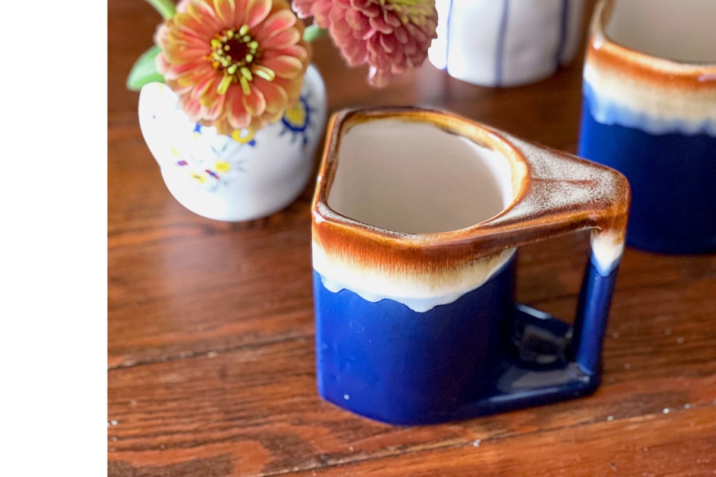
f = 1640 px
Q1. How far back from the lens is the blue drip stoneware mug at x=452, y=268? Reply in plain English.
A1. The blue drip stoneware mug at x=452, y=268 has a depth from the camera of 580 mm.

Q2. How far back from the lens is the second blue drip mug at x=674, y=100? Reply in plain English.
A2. The second blue drip mug at x=674, y=100 has a depth from the camera of 650 mm.

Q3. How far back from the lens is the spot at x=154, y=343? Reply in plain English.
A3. The spot at x=154, y=343 has a depth from the camera of 654 mm.

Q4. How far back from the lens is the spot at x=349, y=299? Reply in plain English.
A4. The spot at x=349, y=299 has a depth from the camera of 594 mm.

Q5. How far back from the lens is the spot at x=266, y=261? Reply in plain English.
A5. The spot at x=266, y=261 has a depth from the camera of 688 mm.

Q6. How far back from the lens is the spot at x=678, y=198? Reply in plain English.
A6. The spot at x=678, y=198 has a depth from the camera of 678 mm.

